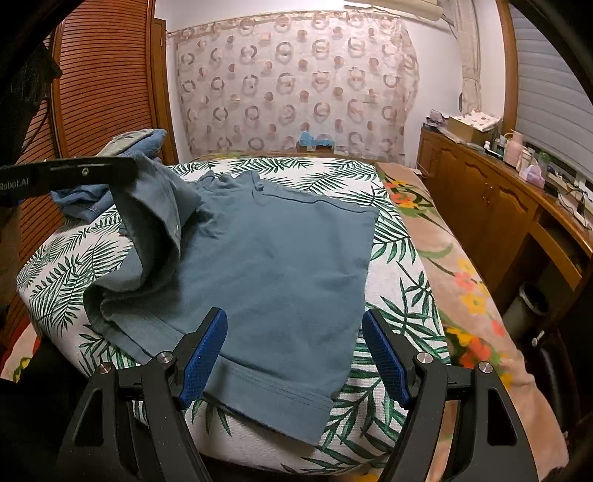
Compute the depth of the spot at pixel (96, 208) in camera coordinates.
0.307 m.
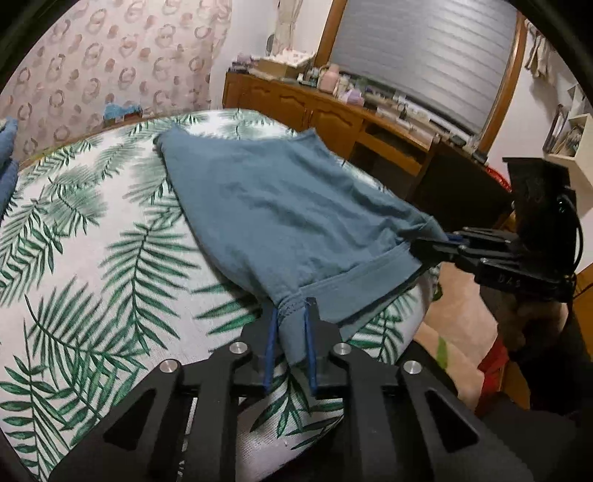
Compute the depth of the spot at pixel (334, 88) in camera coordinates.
1.329 m.
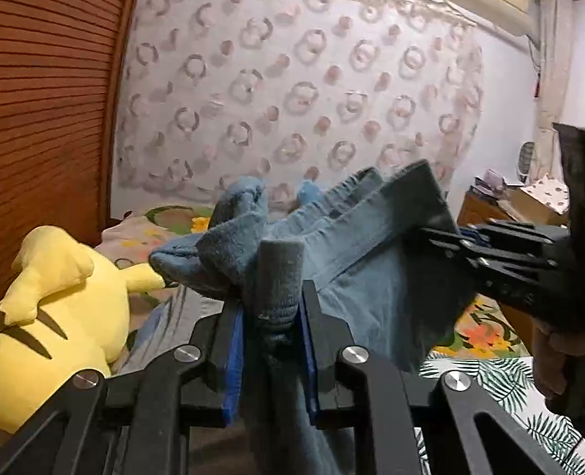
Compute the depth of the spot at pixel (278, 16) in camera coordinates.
1.597 m.
